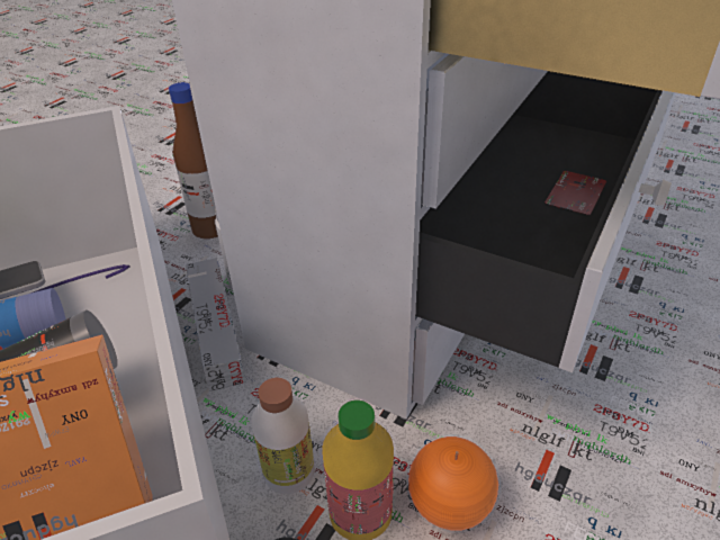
(1) Would you say the bottle near <282, 438> is behind the box near <214, 325>, depth-wise, from the camera's view?
Solution: no
(2) Would you say the spot at pixel <170, 32> is behind the spot at pixel <126, 287>, depth-wise, from the camera's view?
Solution: yes
(3) Would you say the spot at pixel <389, 64> is behind the card near <576, 192>, depth-wise, from the camera's view?
Solution: no
(4) Would you say the spot at pixel <116, 65> is behind the spot at pixel <295, 338>, depth-wise, from the camera's view?
Solution: yes
(5) Would you say the spot at pixel <150, 174> is behind the spot at pixel <126, 245>, depth-wise, from the camera's view?
Solution: yes
(6) How far is it from the bottle near <282, 438> over to the box near <214, 325>? Tell me briefly.
Solution: It's about 22.8 centimetres.
(7) Determine the distance from the card near <576, 192> to the spot at pixel <150, 174>. Tell me briefly.
Solution: It comes to 73.0 centimetres.
(8) How far is the spot at pixel <389, 64> located from the spot at pixel <116, 65>? Tell me briefly.
Solution: 128.2 centimetres or so.
